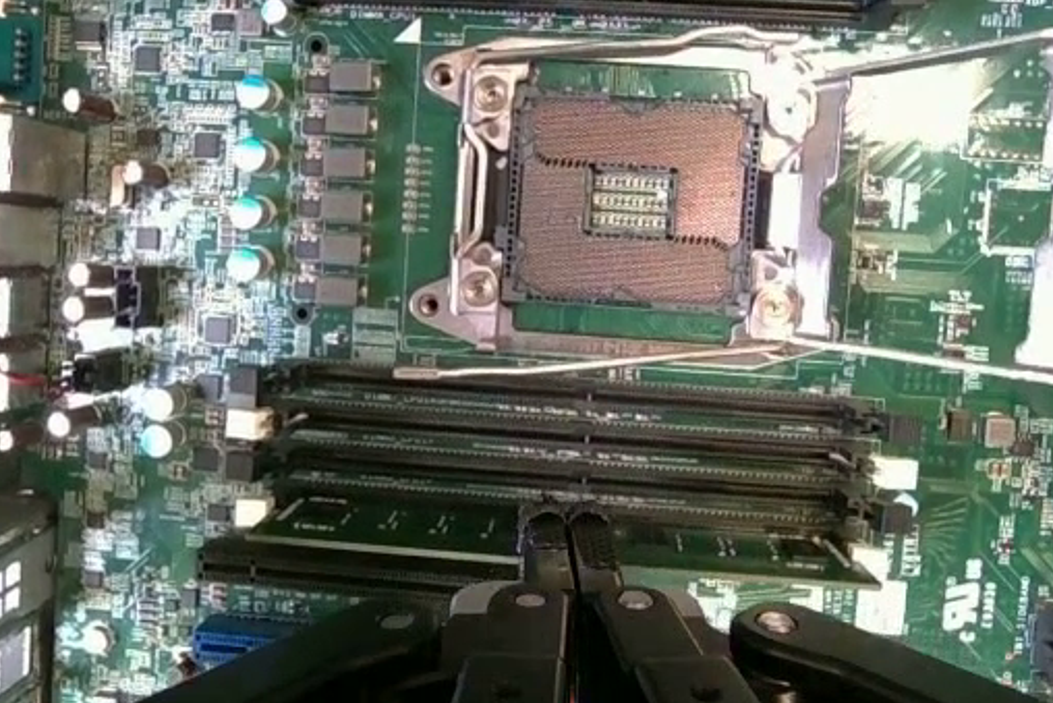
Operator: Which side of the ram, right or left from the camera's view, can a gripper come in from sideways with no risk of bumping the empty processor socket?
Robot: Left.
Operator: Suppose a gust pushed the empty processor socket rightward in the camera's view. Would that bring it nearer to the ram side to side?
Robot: No.
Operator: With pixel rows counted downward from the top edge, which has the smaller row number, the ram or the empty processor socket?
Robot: The empty processor socket.
